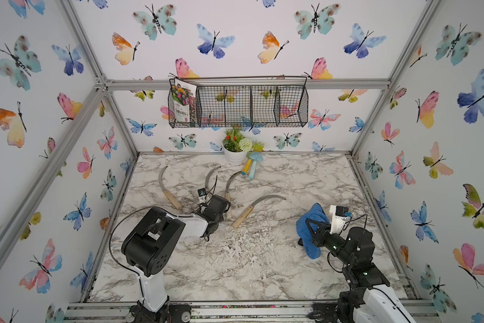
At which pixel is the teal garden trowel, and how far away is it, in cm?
(256, 155), 119.1 cm
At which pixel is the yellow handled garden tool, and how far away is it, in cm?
(247, 166), 115.2 cm
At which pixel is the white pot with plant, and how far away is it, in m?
(236, 147), 1.075 m
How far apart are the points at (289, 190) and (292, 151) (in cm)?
27.8
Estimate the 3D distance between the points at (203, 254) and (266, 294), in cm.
27.1
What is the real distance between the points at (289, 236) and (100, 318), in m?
0.726
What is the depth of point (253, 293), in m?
0.803
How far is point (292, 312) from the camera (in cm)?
76.7
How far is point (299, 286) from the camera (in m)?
0.819
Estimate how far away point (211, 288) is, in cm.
81.4
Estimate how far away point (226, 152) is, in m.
1.110
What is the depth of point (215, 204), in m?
0.786
